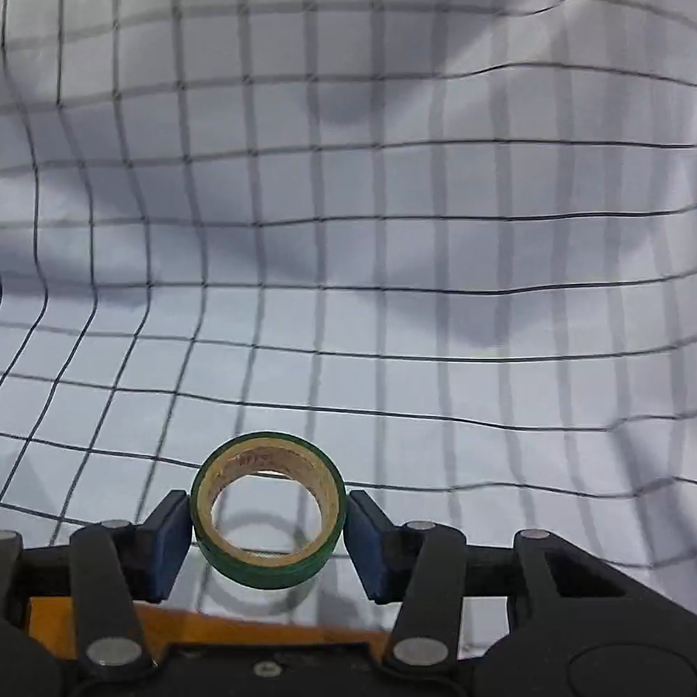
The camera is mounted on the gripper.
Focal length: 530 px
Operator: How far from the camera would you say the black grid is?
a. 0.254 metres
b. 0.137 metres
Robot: a.
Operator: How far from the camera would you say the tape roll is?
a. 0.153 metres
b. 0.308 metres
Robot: a.
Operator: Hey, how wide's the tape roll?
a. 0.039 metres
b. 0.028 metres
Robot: a.
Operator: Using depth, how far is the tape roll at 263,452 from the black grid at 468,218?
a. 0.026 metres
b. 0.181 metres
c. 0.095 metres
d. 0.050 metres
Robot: b.
